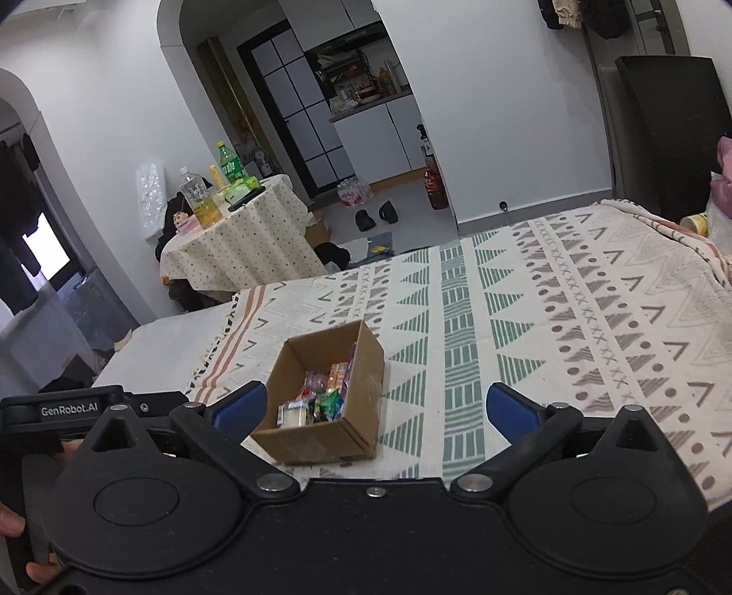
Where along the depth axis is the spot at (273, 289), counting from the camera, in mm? Depth: 988 millimeters.
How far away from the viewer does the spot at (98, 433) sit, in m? 0.062 meters or so.
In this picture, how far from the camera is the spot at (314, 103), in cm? That's 287.4 centimeters.
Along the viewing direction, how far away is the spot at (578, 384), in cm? I'd say 37.8 centimeters.
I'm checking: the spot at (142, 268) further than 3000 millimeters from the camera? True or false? False.
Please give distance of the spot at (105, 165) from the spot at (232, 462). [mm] My estimate is 2051 millimeters.
